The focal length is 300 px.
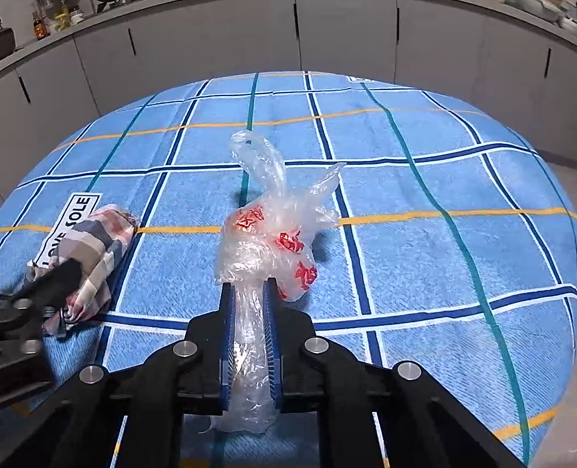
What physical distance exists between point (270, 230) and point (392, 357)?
9.4 cm

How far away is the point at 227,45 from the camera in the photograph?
1.159m

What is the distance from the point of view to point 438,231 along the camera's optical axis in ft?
0.646

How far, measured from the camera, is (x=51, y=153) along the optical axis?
1.017 ft

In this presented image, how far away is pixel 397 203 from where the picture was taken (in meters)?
0.224

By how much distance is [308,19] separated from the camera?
1.034 meters

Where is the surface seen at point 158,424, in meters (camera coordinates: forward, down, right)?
(0.052, 0.042, -0.026)

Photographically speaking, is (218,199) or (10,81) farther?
(10,81)

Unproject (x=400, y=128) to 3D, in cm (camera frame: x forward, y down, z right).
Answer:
(29.0, -10.7, 12.0)

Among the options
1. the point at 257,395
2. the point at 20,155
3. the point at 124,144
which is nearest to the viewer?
the point at 257,395

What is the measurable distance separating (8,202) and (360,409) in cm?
39.3

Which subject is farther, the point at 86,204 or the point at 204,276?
the point at 86,204

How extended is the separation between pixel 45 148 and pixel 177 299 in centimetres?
159.0

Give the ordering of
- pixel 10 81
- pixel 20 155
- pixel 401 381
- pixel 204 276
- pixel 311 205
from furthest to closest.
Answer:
pixel 20 155
pixel 10 81
pixel 204 276
pixel 311 205
pixel 401 381

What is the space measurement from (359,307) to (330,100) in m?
0.274

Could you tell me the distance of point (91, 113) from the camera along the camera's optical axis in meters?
1.429

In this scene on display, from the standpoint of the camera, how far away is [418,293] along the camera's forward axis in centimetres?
17.1

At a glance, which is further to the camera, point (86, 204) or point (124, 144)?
point (124, 144)

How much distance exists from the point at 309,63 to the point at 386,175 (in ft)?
3.818

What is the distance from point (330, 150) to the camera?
0.923ft

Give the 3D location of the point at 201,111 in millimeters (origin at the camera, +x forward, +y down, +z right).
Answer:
(346, -152, -105)

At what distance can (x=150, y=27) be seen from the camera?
3.588 feet

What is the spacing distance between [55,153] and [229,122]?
0.793 ft
